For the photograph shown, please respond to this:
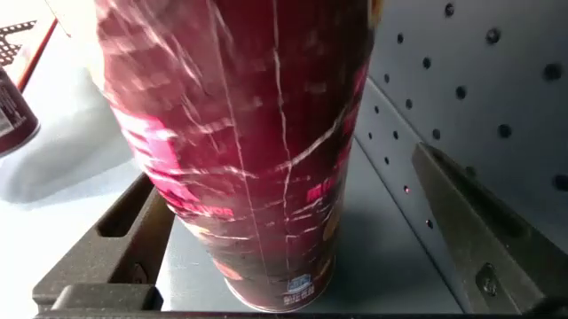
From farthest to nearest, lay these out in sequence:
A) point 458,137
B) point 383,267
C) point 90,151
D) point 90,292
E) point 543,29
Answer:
point 90,151
point 383,267
point 458,137
point 543,29
point 90,292

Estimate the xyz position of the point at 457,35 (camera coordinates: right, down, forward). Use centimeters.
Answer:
(7.4, -5.2, 12.1)

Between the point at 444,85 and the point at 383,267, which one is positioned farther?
the point at 383,267

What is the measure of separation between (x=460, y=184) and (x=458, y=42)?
66 mm

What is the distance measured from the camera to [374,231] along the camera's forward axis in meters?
0.194

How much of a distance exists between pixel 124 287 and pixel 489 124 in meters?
0.135

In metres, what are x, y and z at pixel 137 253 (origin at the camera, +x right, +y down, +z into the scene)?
(-0.038, 0.026, 0.077)

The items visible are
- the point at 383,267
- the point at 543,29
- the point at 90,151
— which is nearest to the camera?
the point at 543,29

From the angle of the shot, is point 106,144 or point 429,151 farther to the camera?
point 106,144

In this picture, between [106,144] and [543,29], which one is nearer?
[543,29]

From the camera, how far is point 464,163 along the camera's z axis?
0.132 m

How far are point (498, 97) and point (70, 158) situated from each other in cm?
29.2

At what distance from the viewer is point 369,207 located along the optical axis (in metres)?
0.205

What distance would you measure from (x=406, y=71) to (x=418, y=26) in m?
0.025

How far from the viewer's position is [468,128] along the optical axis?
126 millimetres

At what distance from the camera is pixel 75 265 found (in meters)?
0.068

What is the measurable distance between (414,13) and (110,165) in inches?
9.42

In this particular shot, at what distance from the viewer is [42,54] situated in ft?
1.189

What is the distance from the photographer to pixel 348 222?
0.200 metres

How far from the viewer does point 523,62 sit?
98 mm

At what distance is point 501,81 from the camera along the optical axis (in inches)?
4.18

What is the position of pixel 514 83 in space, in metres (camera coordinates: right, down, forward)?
(0.083, -0.027, 0.102)

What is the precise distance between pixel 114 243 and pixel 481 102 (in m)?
0.138
